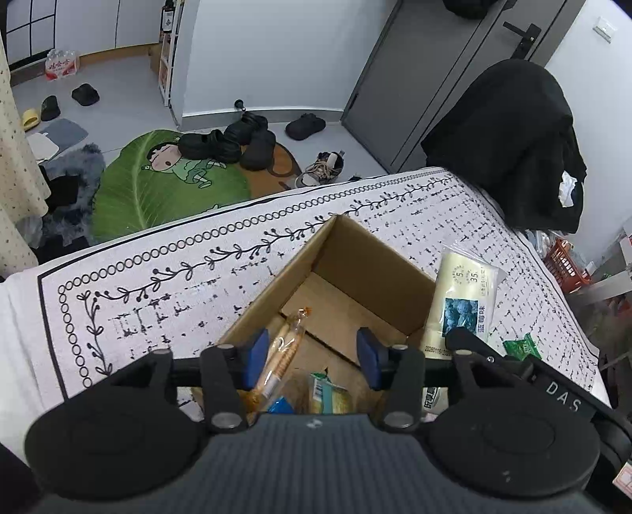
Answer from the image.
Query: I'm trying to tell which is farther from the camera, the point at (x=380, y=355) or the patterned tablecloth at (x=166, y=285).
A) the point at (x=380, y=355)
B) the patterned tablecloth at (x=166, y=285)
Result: B
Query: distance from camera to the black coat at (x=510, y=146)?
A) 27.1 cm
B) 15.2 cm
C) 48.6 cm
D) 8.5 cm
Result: C
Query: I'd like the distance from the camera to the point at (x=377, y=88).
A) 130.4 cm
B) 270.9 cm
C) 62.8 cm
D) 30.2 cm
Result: A
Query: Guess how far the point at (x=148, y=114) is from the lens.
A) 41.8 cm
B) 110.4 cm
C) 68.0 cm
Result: B
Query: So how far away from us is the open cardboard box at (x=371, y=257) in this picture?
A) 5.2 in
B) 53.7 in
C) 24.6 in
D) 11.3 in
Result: D
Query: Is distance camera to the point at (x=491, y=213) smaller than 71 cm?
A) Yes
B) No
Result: A
